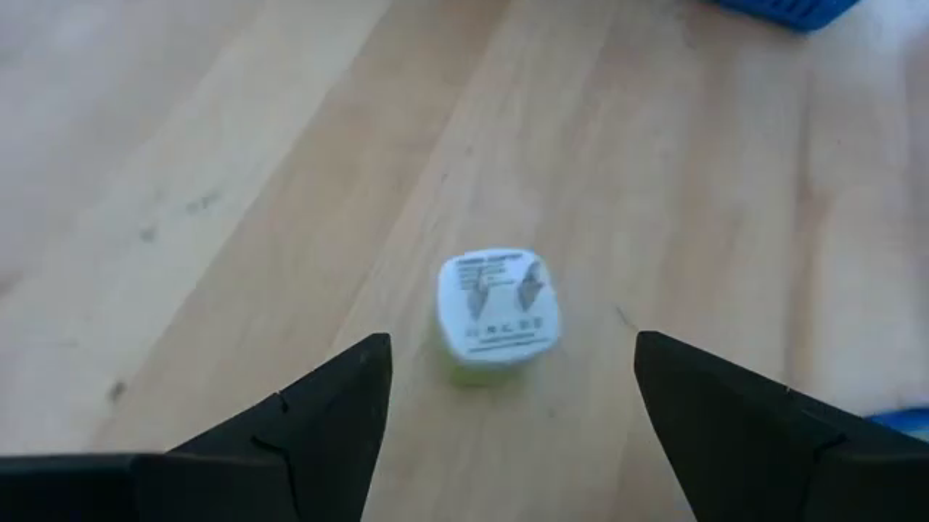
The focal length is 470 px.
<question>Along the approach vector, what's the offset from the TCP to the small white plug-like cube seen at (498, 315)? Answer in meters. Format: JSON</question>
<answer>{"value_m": 0.014}</answer>
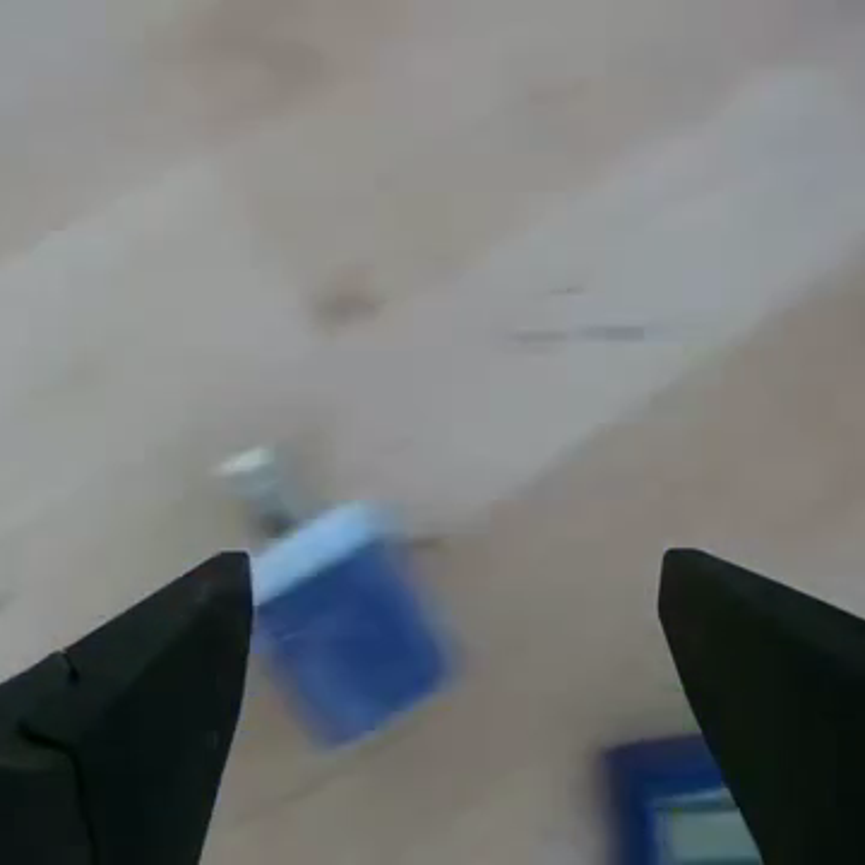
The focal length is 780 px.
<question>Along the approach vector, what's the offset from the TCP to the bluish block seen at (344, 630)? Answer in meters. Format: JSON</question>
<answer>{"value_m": 0.025}</answer>
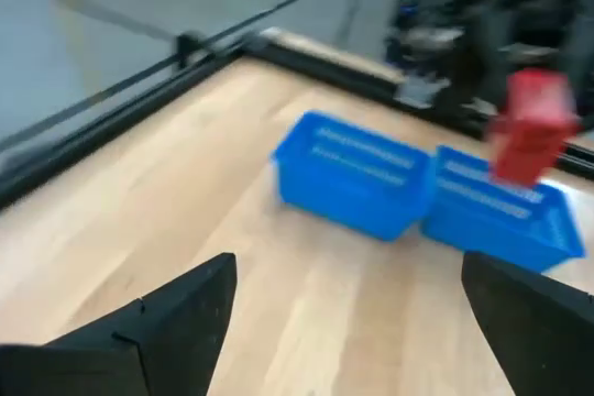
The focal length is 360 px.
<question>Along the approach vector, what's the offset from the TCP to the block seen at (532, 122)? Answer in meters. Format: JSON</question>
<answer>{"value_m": 0.089}</answer>
